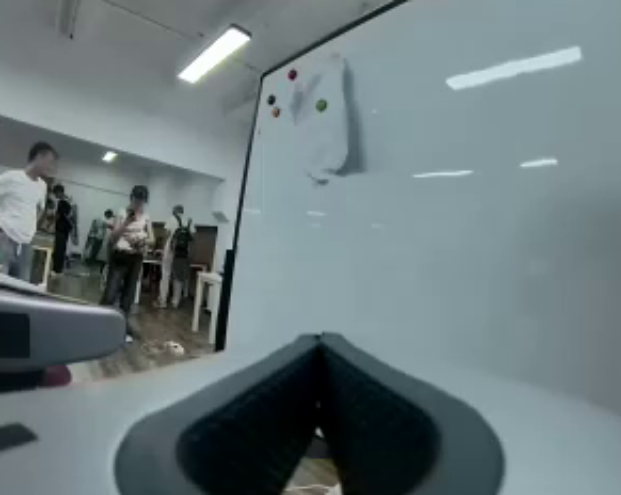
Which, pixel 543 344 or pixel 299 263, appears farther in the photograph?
pixel 299 263

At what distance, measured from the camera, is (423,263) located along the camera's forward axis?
19.77 inches

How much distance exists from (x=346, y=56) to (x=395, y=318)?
578 mm

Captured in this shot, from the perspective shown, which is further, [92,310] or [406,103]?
[406,103]

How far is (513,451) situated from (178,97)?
14.640 feet

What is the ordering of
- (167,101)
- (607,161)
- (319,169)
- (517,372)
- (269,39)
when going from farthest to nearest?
(167,101) → (269,39) → (319,169) → (517,372) → (607,161)

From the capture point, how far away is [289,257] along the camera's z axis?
2.466 feet

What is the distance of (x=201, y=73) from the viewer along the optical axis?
2.778 metres

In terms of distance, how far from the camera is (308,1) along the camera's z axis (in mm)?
2143

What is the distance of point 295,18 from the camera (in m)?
2.362

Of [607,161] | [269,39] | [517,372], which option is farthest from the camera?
[269,39]

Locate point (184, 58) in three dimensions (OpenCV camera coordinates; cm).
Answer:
(-155.9, -221.6, 330.4)

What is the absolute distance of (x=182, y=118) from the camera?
3797mm

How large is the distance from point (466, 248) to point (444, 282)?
6.1cm

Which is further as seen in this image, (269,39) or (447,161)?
(269,39)

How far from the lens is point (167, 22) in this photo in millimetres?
2658

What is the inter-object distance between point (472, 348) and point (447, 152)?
0.301 metres

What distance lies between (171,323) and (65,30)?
12.384 ft

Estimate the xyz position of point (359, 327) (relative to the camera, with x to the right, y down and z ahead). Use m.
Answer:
(0.088, 0.146, 0.590)

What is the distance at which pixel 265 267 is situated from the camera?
817 millimetres

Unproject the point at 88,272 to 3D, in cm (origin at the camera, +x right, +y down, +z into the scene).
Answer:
(-367.6, 54.1, 488.5)

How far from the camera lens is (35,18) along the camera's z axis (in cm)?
246.3

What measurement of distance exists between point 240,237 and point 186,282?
4362 millimetres
